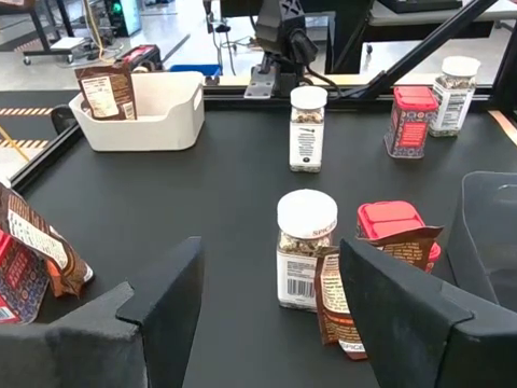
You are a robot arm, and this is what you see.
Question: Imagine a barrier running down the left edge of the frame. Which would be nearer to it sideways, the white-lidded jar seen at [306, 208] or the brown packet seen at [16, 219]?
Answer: The brown packet.

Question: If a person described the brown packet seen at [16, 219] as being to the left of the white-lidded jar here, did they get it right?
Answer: Yes.

